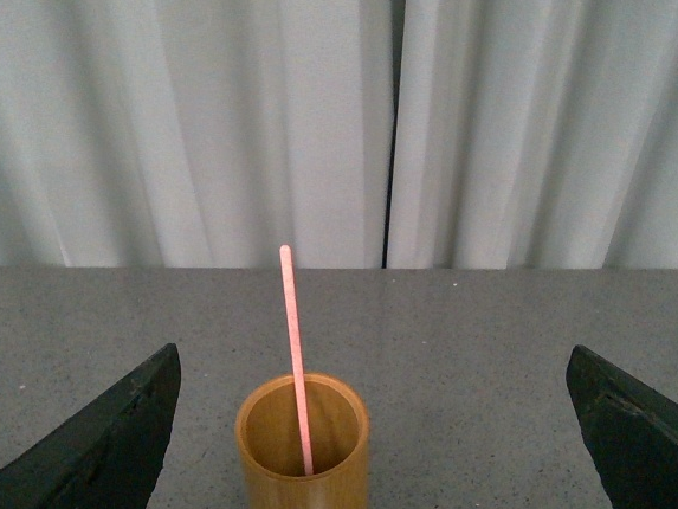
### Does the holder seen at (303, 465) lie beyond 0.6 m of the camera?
no

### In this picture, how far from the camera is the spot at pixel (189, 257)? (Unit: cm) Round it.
It's about 68 cm away.

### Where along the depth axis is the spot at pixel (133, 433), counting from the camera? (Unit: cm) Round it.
8 cm from the camera.

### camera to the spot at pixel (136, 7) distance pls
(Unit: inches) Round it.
The camera is 20 in from the spot at pixel (136, 7).

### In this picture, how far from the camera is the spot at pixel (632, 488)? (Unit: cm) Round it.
It's about 8 cm away.

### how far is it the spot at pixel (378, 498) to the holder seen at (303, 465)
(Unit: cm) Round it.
Close to 8 cm.

